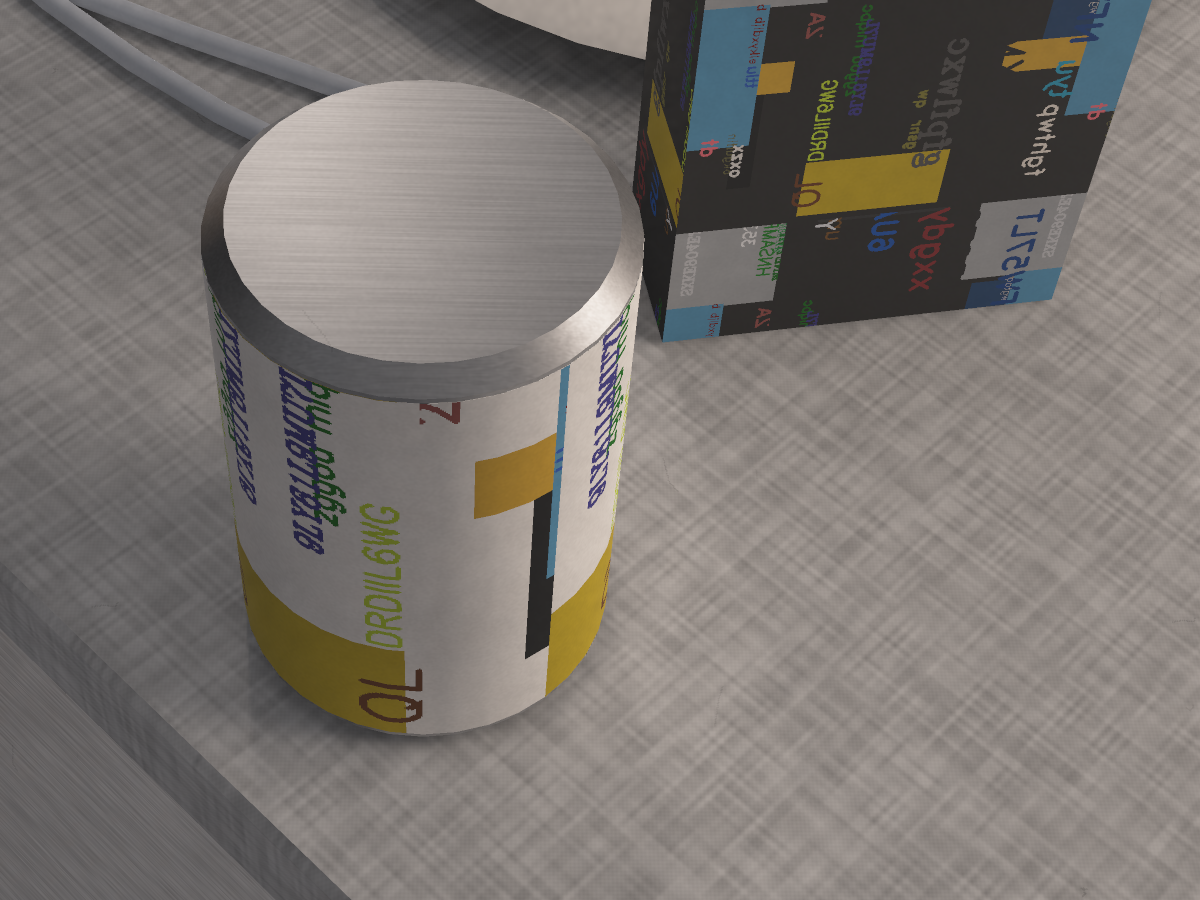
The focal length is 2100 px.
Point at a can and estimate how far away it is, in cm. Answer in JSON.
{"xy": [423, 396], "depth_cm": 32.8}
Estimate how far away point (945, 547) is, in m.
0.449
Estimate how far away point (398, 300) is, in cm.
33.6
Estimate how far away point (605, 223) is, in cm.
34.9
